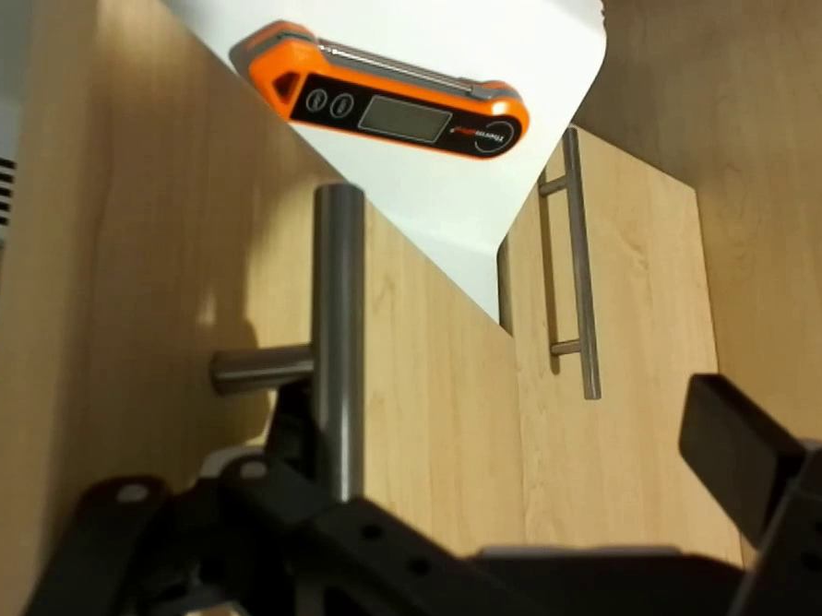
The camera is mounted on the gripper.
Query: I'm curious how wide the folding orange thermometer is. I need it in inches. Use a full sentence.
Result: The true width of the folding orange thermometer is 1.5 inches.
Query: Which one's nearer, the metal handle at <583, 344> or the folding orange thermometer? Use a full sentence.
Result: Between the folding orange thermometer and the metal handle at <583, 344>, the nearer to the camera turns out to be the folding orange thermometer.
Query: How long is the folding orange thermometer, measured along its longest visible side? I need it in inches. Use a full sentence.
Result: From one end to the other, the folding orange thermometer is roughly 6.2 inches.
